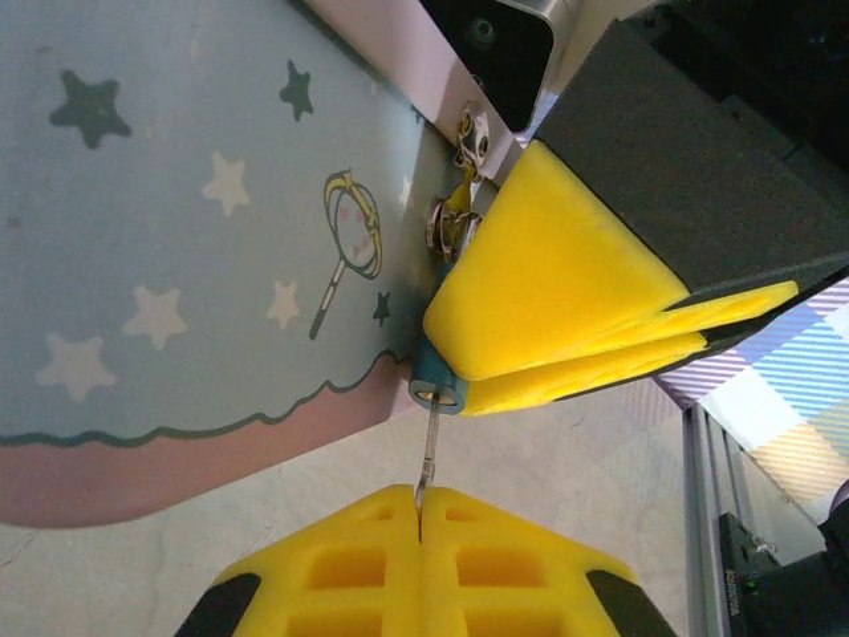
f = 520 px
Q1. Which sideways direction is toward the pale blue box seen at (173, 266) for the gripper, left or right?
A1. Left

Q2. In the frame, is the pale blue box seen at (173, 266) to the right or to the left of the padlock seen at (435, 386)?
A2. Left

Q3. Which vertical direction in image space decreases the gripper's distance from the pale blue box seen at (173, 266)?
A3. Up

